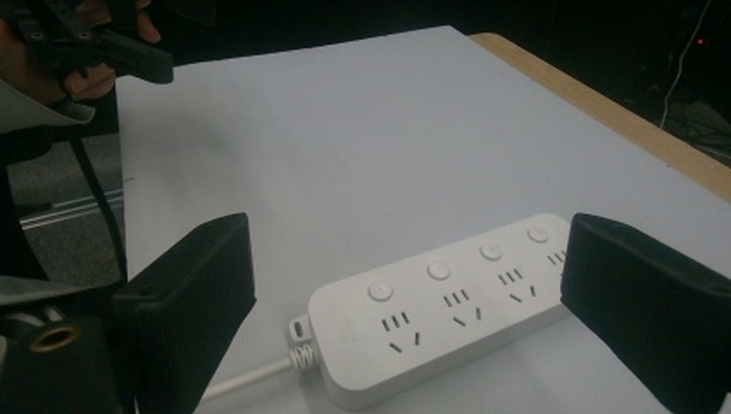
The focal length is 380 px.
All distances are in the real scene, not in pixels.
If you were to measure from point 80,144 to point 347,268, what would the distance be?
0.357m

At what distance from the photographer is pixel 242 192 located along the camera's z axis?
0.335 meters

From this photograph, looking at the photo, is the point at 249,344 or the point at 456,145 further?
the point at 456,145

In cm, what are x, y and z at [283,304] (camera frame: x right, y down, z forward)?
(-5.7, 6.8, 26.1)

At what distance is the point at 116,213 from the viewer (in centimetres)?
121.2

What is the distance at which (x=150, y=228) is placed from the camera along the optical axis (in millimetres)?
301

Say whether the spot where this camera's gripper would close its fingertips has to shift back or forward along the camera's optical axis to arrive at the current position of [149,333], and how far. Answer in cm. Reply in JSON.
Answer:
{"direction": "back", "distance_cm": 5.7}

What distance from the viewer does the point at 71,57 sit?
0.240 m

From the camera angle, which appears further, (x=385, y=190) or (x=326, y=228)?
(x=385, y=190)

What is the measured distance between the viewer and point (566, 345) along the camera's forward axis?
251 mm

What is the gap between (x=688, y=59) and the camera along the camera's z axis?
1597 mm

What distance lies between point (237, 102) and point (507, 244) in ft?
1.110

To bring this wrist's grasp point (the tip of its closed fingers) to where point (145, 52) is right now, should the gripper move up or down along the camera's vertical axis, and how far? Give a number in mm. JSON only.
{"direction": "up", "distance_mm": 108}

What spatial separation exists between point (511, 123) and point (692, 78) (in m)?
1.801

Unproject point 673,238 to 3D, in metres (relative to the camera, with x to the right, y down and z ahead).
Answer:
(0.270, 0.028, 0.326)

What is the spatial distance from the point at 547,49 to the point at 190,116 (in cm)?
162.4

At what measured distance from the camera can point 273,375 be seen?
0.210 metres

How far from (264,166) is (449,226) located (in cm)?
18.2

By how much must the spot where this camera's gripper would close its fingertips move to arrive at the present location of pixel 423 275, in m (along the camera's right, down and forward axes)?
(0.029, 0.038, 0.133)

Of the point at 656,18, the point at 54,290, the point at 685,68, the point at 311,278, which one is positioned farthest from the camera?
the point at 685,68

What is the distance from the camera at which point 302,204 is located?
1.079 ft

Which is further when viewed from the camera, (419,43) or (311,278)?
(419,43)

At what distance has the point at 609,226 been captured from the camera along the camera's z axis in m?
0.087

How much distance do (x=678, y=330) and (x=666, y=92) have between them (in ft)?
6.934

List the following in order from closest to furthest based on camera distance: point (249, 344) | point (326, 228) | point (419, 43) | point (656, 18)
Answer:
point (249, 344)
point (326, 228)
point (419, 43)
point (656, 18)

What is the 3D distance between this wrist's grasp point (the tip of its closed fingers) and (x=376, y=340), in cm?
12.2

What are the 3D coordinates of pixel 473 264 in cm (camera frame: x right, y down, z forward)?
(7.3, 3.9, 25.4)
